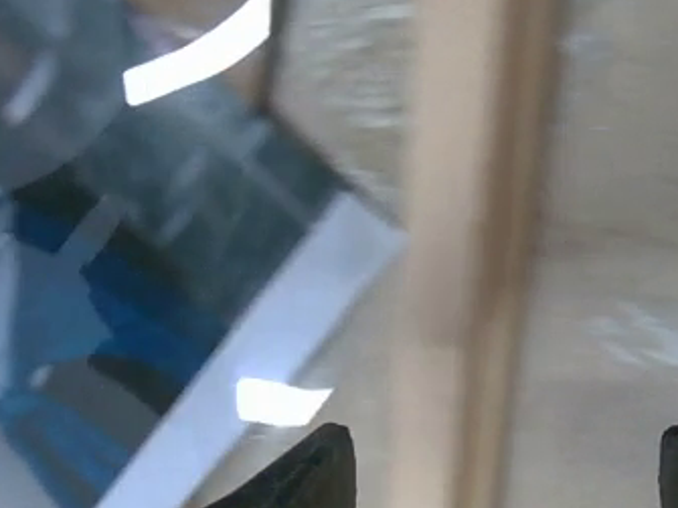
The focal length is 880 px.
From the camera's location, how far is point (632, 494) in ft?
0.601

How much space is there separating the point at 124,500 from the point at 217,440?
0.036 meters

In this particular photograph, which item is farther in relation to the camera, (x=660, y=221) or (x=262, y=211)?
(x=262, y=211)

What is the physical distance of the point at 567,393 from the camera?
0.182 m

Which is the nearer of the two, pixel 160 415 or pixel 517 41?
pixel 517 41

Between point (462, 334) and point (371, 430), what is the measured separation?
3.4cm

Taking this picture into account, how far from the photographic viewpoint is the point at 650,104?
15.9 cm

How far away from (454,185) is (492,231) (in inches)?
0.47

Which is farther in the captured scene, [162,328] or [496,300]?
[162,328]

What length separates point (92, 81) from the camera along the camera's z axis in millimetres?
198

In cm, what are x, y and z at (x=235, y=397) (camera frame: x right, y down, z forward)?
(-2.3, 3.4, 21.1)

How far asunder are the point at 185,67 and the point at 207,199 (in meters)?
0.027

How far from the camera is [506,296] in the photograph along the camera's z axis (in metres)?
0.181

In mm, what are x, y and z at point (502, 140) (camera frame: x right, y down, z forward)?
(32, -22, 171)

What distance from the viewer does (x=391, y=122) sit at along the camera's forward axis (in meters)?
0.179

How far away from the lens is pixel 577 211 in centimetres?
17.0

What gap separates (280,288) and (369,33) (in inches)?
2.25

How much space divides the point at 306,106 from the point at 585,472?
0.321 feet

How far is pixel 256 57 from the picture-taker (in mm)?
183

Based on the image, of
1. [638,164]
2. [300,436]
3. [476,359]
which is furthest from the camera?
[300,436]

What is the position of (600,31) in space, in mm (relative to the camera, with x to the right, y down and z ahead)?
(47, -41, 159)

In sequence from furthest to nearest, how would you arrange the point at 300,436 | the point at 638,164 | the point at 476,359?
the point at 300,436 > the point at 476,359 > the point at 638,164

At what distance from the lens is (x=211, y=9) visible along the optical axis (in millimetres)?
183
